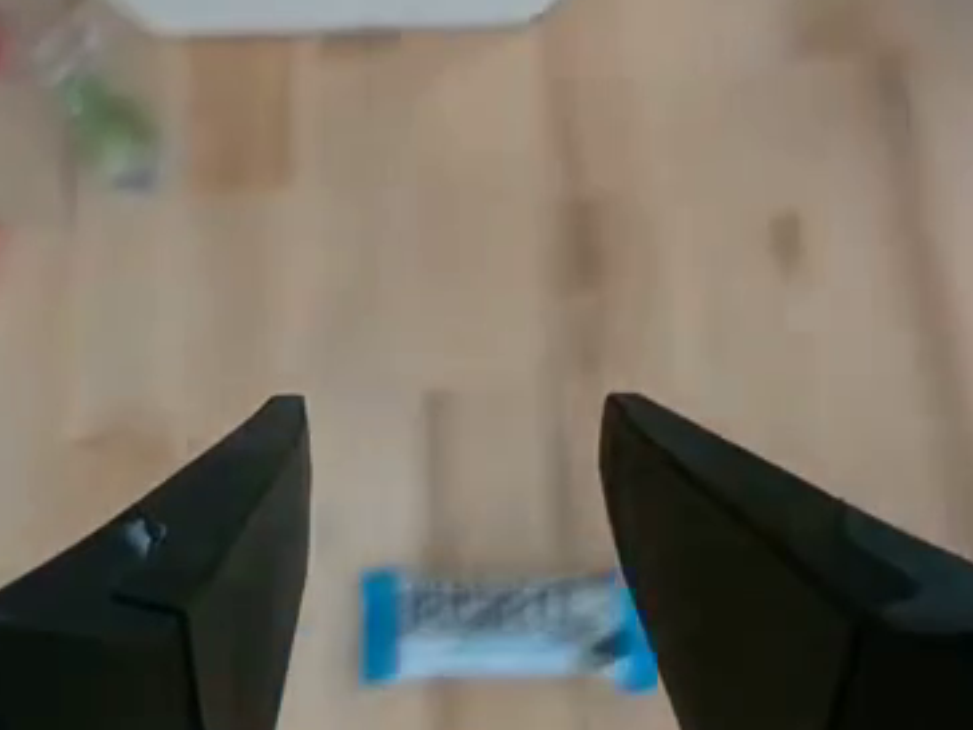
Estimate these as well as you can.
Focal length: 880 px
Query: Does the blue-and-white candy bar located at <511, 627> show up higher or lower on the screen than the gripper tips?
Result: Lower.
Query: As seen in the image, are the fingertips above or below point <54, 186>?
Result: Below.
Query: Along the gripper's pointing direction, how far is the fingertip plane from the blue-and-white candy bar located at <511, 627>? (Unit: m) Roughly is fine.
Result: 0.12 m.
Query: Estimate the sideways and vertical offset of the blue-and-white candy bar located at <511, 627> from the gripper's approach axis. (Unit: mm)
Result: Right by 25 mm; down by 131 mm.
